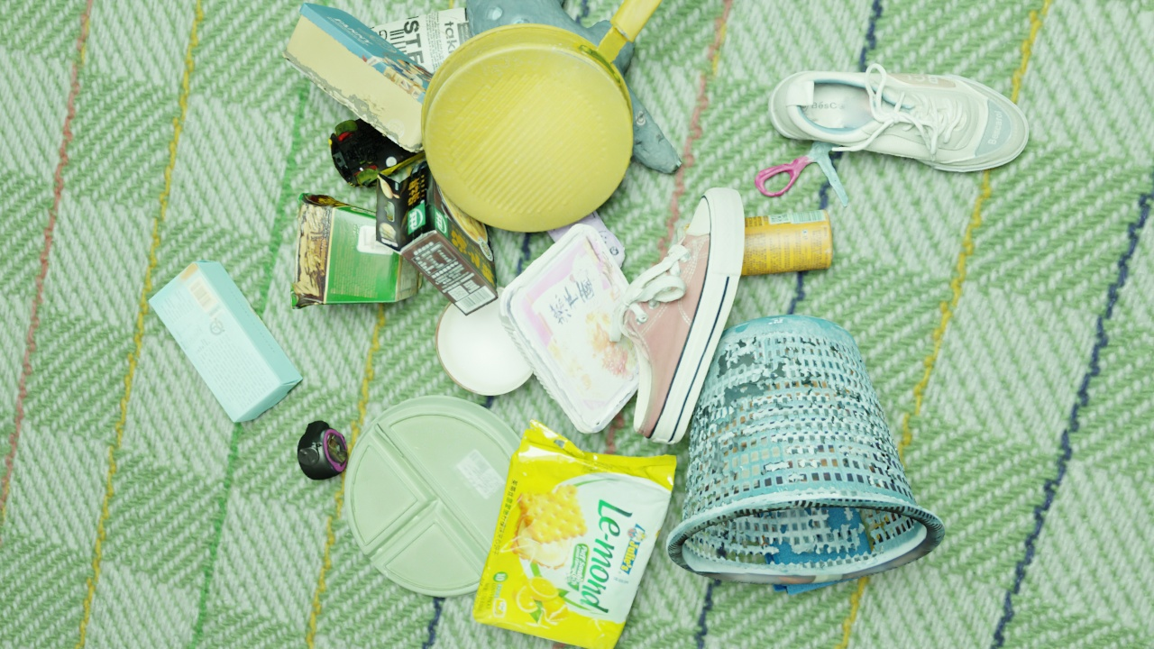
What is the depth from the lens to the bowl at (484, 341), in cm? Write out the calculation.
Edges: (452, 304), (496, 395)
Physical span across the line of sight ≈ 10.7 cm
Apparent span = sqrt((496 - 452)^2 + (395 - 304)^2) = 101 px
Focal length ≈ 830 px
Depth = focal length * physical span / apparent span = 830 * 10.7 / 101 = 87.9 cm
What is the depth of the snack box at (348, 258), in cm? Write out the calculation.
Edges: (293, 278), (421, 278)
Physical span across the line of sight ≈ 13.3 cm
Apparent span = 421 - 293 = 128 px
Depth = focal length * physical span / apparent span = 830 * 13.3 / 128 = 86.2 cm
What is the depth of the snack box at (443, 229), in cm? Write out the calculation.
Edges: (378, 175), (495, 299)
Physical span across the line of sight ≈ 16.5 cm
Apparent span = sqrt((495 - 378)^2 + (299 - 175)^2) = 170 px
Depth = focal length * physical span / apparent span = 830 * 16.5 / 170 = 80.6 cm
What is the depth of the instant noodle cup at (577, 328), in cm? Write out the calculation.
Edges: (536, 258), (629, 400)
Physical span across the line of sight ≈ 16.7 cm
Apparent span = sqrt((629 - 536)^2 + (400 - 258)^2) = 170 px
Depth = focal length * physical span / apparent span = 830 * 16.7 / 170 = 81.5 cm
